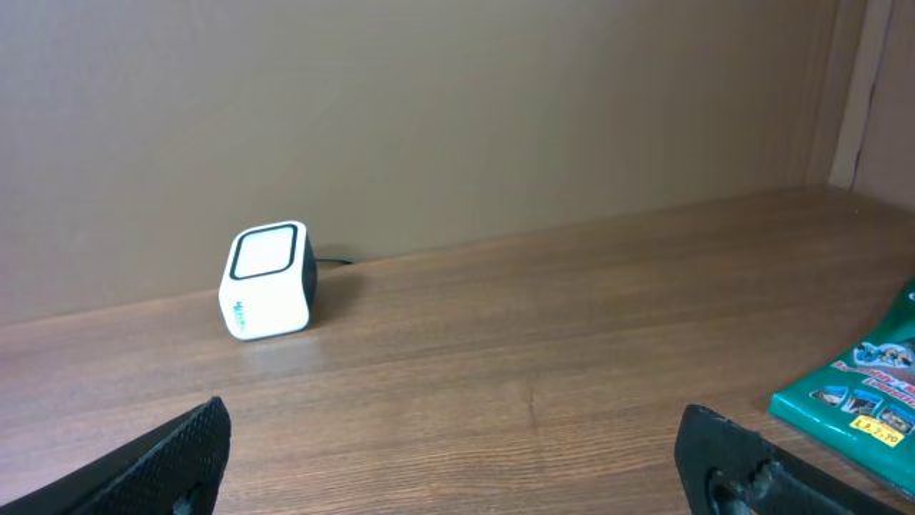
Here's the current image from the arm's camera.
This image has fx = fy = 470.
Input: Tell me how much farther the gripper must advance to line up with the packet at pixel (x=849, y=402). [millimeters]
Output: About 152mm
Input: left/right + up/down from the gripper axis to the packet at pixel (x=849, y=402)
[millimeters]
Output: 246mm right; 131mm down
